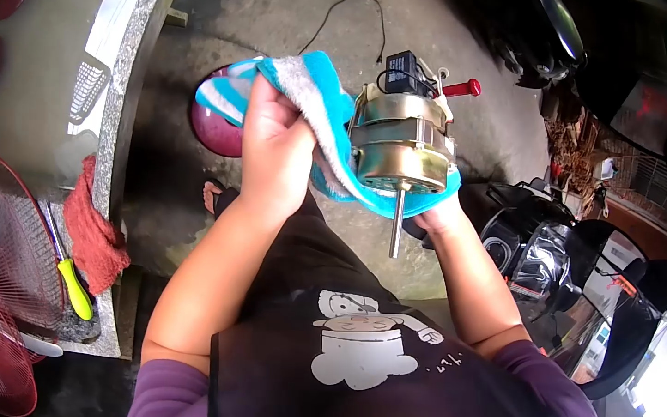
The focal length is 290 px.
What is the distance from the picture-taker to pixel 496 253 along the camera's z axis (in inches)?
50.40

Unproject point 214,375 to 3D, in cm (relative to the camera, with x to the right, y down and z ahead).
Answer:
(-9.1, 12.9, 17.9)

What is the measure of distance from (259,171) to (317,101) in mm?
69

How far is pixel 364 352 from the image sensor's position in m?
0.22

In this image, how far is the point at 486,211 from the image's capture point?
1346mm

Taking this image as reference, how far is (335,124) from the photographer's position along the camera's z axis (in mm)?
203

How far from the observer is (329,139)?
0.682 feet

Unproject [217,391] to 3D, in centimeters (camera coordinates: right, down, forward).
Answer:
(-8.5, 13.6, 16.8)

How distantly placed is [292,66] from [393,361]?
25.2 centimetres

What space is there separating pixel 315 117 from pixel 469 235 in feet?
0.80

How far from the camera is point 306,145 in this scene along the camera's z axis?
0.691 ft

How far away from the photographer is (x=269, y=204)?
0.734ft

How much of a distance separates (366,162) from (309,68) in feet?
0.29

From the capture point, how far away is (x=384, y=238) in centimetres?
177.1

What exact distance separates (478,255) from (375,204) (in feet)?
0.55

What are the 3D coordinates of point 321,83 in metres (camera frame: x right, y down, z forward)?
(-0.007, -0.091, 0.193)

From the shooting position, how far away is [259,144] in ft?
0.69

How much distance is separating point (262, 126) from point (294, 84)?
4.1 cm
